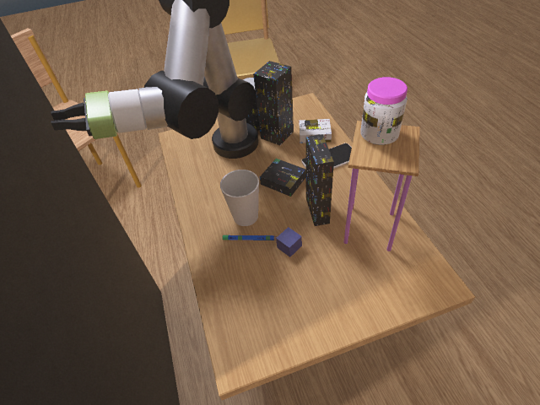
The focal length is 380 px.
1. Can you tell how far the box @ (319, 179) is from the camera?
76.2 centimetres, roughly.
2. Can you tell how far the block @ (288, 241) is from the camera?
80.7 centimetres, roughly.
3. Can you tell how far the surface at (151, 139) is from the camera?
254.4 centimetres, roughly.
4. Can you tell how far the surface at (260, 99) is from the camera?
99.5 centimetres, roughly.
